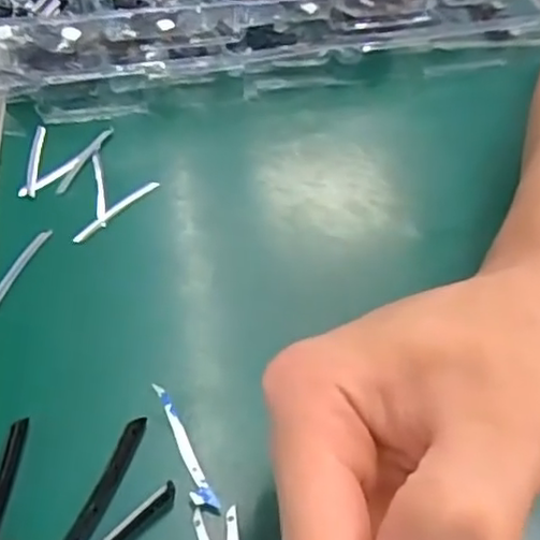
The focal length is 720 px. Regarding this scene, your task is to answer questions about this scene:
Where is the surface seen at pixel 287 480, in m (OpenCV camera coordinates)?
(0.003, 0.046, 0.160)

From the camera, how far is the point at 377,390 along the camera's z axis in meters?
0.170

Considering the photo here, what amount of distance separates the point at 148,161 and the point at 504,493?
0.224 m

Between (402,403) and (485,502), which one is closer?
(485,502)

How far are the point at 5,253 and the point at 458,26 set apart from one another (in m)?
0.258

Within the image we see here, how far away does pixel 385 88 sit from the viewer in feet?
1.197

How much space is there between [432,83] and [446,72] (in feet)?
0.042

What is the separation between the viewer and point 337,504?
154 mm

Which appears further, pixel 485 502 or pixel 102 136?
pixel 102 136

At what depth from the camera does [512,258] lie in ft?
0.690

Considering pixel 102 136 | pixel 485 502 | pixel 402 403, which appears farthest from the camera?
pixel 102 136

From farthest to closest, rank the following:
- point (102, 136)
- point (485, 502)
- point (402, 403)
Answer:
1. point (102, 136)
2. point (402, 403)
3. point (485, 502)

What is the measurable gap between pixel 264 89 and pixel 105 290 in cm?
13.8

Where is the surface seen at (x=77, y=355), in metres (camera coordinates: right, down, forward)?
(-0.067, 0.030, 0.245)

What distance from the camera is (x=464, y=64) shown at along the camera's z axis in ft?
1.254

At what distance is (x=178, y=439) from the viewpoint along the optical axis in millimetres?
225

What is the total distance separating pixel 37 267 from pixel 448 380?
0.165 m

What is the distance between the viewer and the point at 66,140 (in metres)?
0.322

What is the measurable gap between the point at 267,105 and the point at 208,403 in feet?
0.548

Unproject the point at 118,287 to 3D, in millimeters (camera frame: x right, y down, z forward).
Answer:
(-59, 7, 273)

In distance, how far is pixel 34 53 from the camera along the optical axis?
32.1cm

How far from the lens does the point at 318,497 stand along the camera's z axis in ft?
0.510
